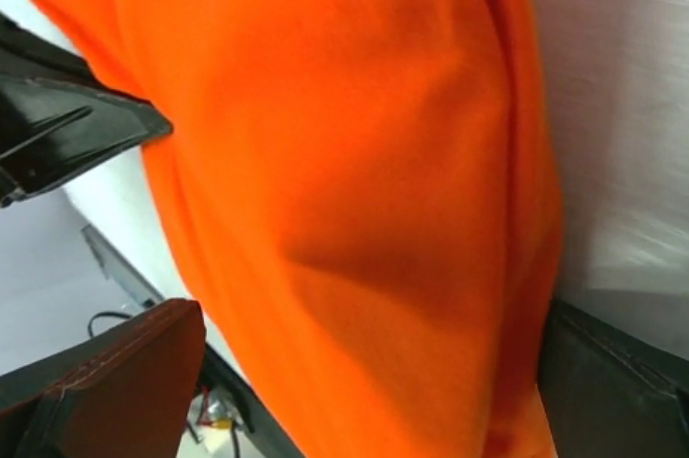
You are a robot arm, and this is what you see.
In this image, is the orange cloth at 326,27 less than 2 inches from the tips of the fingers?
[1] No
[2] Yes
[1] No
